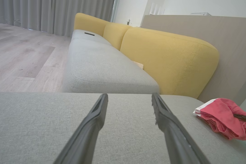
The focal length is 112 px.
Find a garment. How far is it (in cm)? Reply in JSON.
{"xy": [220, 113], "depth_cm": 32.8}
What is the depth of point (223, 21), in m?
0.75
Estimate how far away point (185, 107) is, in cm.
45.1
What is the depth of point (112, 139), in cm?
21.6
